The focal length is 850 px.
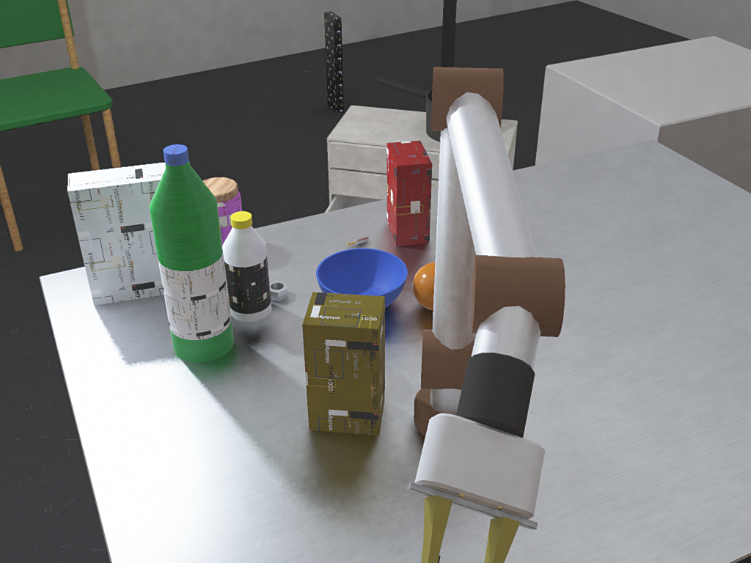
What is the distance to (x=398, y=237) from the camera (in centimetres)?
147.1

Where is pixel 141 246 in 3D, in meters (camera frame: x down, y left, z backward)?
(-0.053, 0.358, -1.302)

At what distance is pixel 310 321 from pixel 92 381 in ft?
1.218

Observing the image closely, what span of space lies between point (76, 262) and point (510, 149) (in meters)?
1.481

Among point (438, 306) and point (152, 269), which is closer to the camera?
point (438, 306)

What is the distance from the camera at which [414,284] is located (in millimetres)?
1299

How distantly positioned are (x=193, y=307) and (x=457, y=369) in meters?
0.382

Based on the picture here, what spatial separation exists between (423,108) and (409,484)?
3.422m

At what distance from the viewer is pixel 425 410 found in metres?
1.078

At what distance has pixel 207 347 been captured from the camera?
120.4 cm

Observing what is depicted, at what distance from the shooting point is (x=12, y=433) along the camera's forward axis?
85.48 inches

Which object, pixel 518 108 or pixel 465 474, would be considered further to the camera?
pixel 518 108

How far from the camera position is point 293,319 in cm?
130.2

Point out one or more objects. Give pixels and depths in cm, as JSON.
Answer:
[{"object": "nut", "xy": [279, 290], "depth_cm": 133.8}, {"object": "bottle", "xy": [191, 261], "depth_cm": 112.3}]

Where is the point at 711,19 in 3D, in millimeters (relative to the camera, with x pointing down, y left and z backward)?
(-1437, -1843, -4660)

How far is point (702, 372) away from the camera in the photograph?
3.912 ft

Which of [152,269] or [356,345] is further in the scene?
[152,269]

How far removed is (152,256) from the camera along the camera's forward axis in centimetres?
131.6
